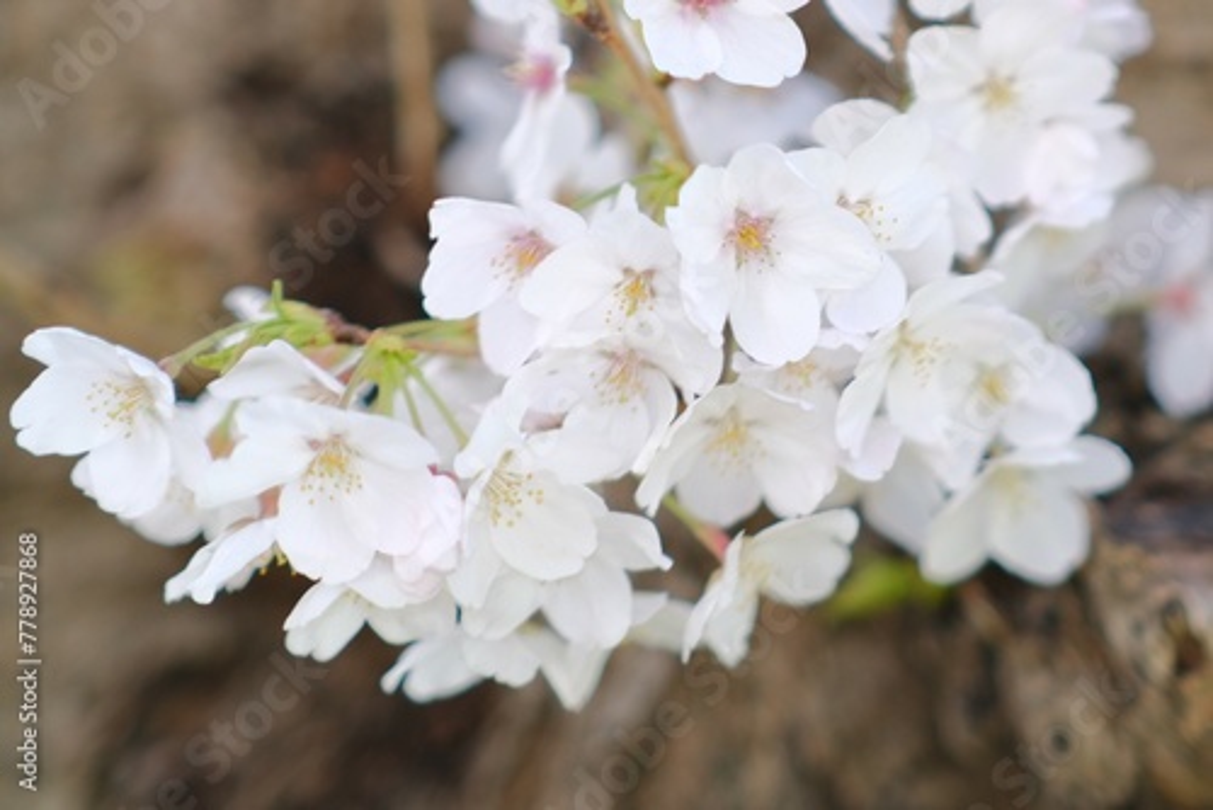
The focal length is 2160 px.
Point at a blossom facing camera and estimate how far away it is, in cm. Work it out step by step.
Pixel: (100, 418)
Edge pixels: (37, 333), (161, 500)
Span in pixels = √((161 − 37)² + (500 − 333)²) = 208 px
True span ≈ 3.1 cm
Depth = focal length × true span ÷ span in pixels = 2160 × 3.1 ÷ 208 = 32.2 cm
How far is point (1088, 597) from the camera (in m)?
0.411
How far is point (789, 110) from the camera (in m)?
0.446
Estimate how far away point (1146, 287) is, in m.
0.439
